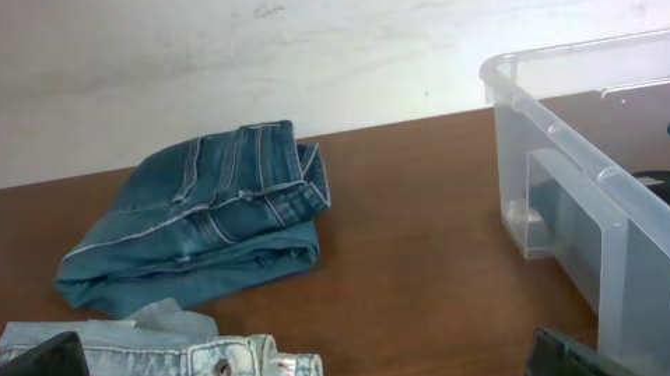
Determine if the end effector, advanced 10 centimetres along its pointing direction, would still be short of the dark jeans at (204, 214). yes
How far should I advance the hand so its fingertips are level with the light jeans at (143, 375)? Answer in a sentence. The fingertips would draw even with the light jeans at (143, 375) after a forward move of 11.2 centimetres.
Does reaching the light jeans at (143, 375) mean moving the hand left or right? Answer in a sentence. To reach the light jeans at (143, 375), the hand has to go left.
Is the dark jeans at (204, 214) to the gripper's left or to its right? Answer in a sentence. In this image, the dark jeans at (204, 214) sits on the gripper's left.
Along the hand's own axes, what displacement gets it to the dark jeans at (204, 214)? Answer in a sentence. The fingertips will meet the dark jeans at (204, 214) after a gripper-frame move of 8.6 centimetres left, 10.6 centimetres down and 25.4 centimetres forward.
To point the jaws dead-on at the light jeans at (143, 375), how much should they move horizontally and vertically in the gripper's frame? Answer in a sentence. The sideways and vertical offset from the gripper's axis to the light jeans at (143, 375) is 9.3 centimetres left and 13.0 centimetres down.
